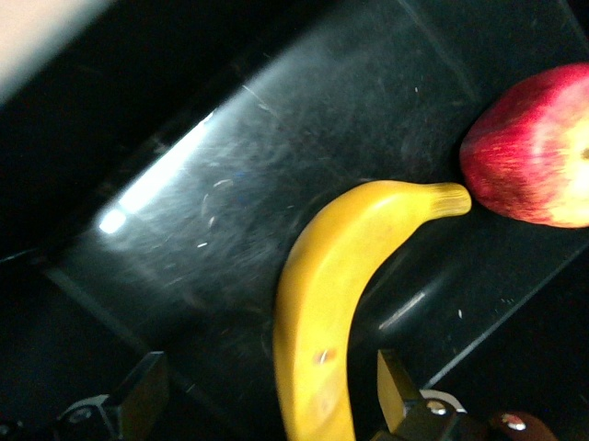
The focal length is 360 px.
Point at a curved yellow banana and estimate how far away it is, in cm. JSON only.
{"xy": [332, 262], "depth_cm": 16.6}
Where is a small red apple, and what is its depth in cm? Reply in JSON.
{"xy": [525, 152], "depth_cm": 15.2}
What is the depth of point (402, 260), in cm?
20.8
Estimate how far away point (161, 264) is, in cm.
18.8
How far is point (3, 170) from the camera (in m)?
0.105
